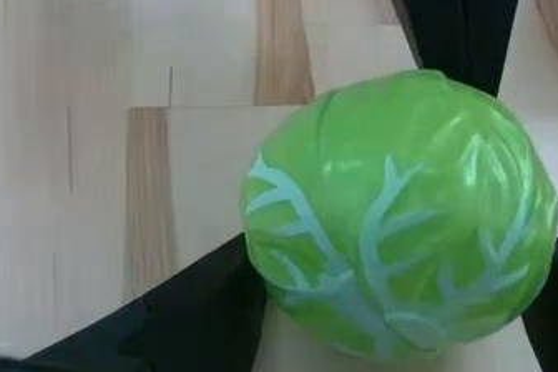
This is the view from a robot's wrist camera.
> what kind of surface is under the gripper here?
It's a light wood surface with some darker brown planks.
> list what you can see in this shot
toy cabbage, black gripper fingers, wood surface
> width of the light-green toy cabbage near (401, 239)?
4.7 cm
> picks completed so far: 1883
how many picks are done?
1883 picks
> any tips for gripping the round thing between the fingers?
grip gently around its sides
